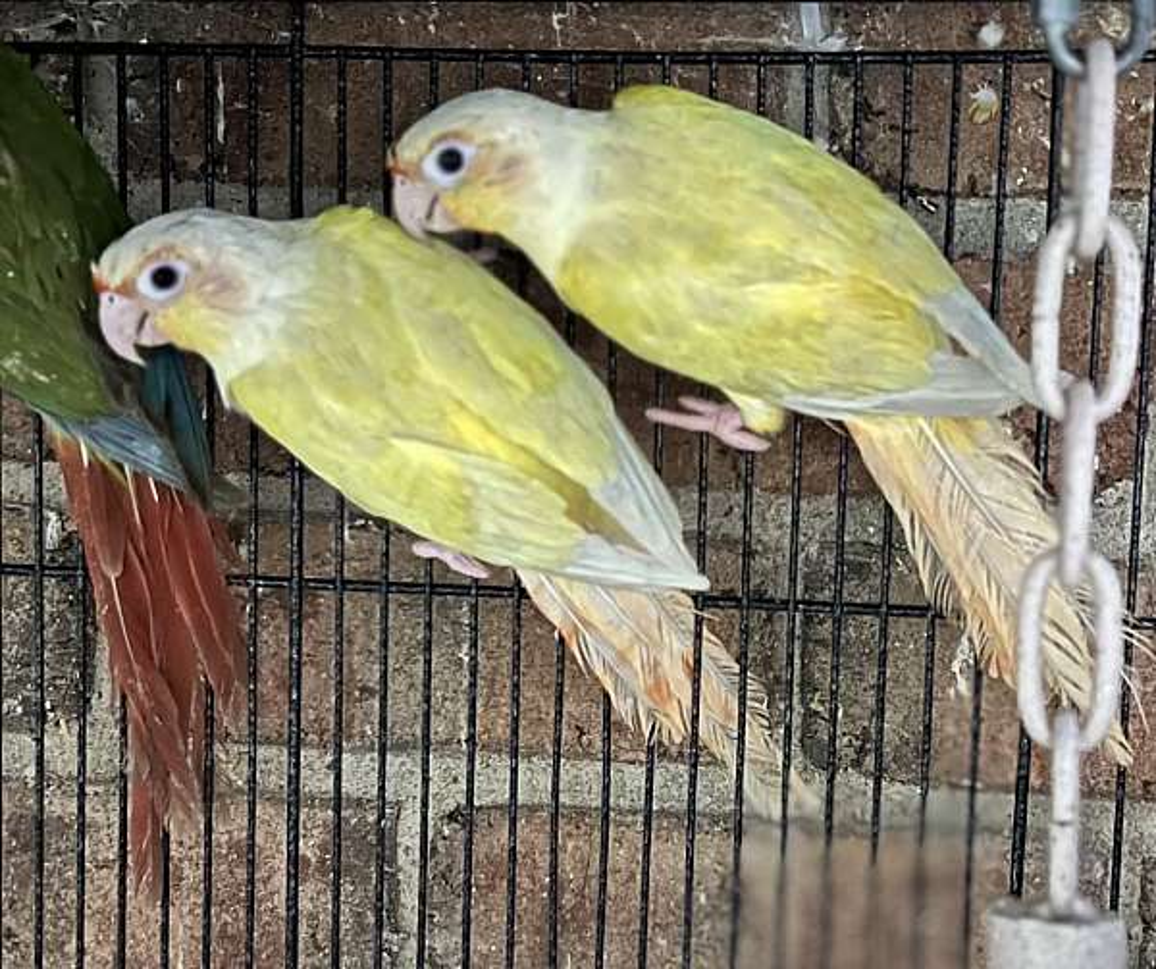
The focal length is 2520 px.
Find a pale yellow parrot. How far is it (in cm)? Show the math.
Position in the image: (773, 313)
Edges: (478, 93), (1126, 740)
Apparent size = √((1126 − 478)² + (740 − 93)²) = 916 px
Physical size ≈ 24.3 cm
Distance = focal length × physical size ÷ apparent size = 2520 × 24.3 ÷ 916 = 66.9 cm
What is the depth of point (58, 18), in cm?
77.9
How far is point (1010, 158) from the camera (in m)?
0.755
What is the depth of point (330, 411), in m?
0.663
